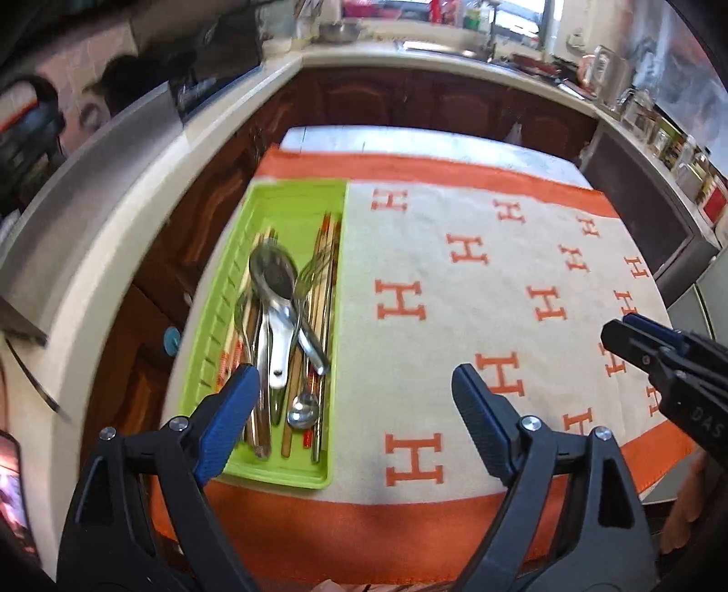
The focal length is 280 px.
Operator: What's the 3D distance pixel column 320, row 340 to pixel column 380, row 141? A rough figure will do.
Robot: around 39 cm
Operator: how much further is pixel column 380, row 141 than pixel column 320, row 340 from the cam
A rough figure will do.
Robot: around 22 cm
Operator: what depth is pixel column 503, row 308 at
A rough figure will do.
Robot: around 26 cm
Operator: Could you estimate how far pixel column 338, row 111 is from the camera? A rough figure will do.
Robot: around 81 cm
